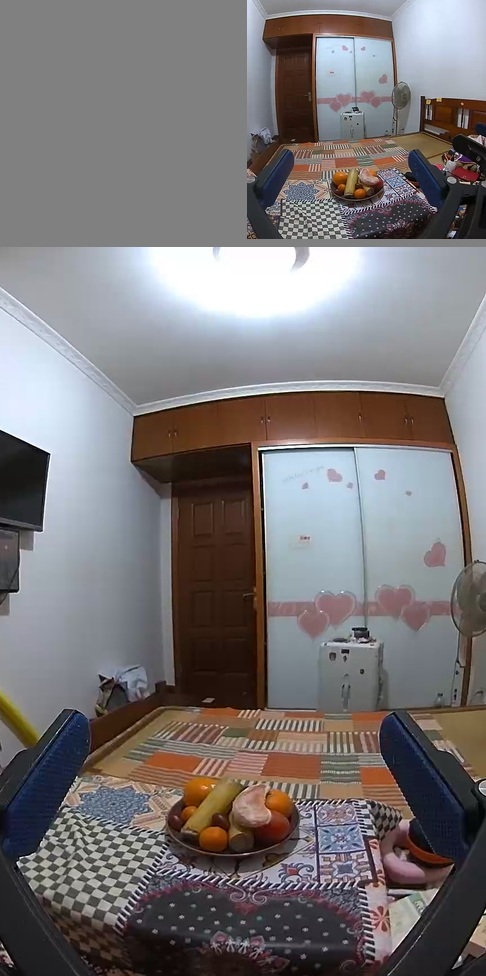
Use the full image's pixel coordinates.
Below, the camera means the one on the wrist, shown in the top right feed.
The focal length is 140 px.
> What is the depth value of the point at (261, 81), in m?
Around 1.937 m.
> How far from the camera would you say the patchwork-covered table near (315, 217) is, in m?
Its depth is about 0.317 m.
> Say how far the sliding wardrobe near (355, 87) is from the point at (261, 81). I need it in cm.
Estimated: 177.1 cm.
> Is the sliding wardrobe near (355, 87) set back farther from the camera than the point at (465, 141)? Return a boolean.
true
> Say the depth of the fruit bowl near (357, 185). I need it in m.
Roughly 0.434 m.
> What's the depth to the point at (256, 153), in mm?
I'd estimate 1503 mm.
